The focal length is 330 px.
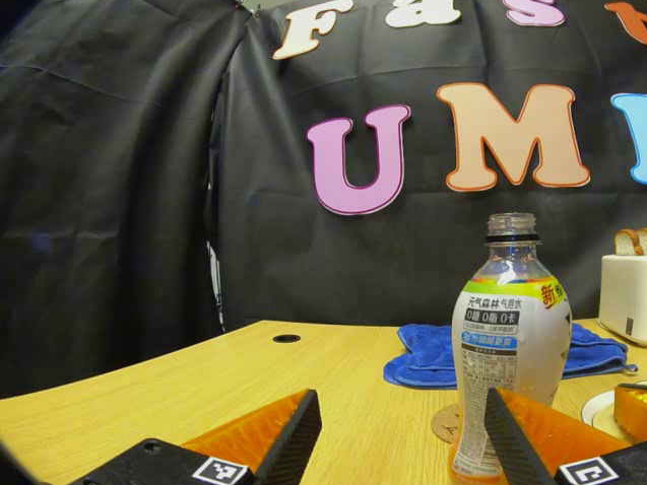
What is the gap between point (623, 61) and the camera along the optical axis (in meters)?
0.454

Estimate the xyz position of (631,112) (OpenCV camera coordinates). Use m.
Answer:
(0.723, -0.398, 0.466)

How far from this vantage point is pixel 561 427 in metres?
0.073

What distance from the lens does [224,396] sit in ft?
1.090

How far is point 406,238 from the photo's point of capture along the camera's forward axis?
698 millimetres

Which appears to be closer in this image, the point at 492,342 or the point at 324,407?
the point at 492,342

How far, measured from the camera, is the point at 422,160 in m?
0.692

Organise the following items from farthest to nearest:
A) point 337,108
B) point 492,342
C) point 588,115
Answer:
point 337,108 → point 588,115 → point 492,342

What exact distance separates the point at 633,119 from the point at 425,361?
2.687ft

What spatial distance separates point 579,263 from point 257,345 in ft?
2.240

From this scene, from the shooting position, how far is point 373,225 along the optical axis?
0.729 meters

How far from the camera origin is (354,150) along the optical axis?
0.759 meters

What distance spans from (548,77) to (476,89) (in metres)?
0.205

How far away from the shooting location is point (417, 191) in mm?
694

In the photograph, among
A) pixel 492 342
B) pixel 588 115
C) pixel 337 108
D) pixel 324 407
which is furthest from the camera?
pixel 337 108

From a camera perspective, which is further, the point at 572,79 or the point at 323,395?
the point at 572,79

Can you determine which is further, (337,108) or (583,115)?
(337,108)

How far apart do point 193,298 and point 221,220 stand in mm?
219

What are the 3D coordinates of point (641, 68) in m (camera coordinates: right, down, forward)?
(0.796, -0.579, 0.423)

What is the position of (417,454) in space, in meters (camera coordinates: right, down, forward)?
(0.060, 0.184, 0.191)

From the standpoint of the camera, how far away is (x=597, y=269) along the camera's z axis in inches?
19.99

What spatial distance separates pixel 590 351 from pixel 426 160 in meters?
0.564

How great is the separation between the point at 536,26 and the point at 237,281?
1.140 metres
